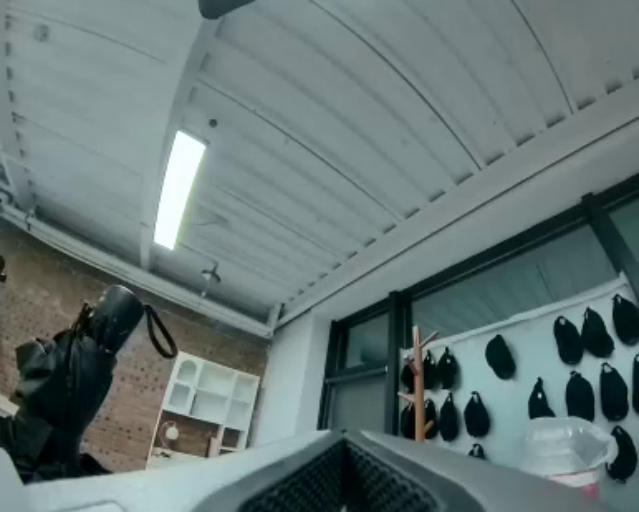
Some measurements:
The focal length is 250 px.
Which is nearest the camera out of the coat rack at pixel (417, 376) and point (421, 136)? Closer: the coat rack at pixel (417, 376)
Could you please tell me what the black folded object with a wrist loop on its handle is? A folded umbrella
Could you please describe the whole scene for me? The view looks up from a low angle into a room with a white ribbed ceiling, a bright rectangular light and a brick wall with a white shelving unit. A folded black umbrella is on the left, and on the right many dark, rounded items are arranged against a pale panel in front of dark-framed windows. A wooden coat rack and a translucent container stand near the panel, and part of a grey object with a dark textured inset fills the bottom edge.
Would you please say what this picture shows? It shows an upward-tilted view of a room with a white ribbed ceiling, a brick wall, a folded black umbrella on the left and rows of dark items against a pale panel on the right.
